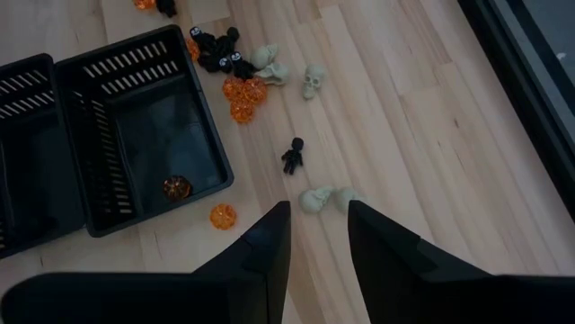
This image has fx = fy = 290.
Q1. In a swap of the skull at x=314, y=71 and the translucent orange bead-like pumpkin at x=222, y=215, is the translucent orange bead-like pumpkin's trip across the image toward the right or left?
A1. Right.

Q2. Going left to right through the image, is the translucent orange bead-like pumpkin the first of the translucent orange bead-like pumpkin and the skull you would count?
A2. Yes.

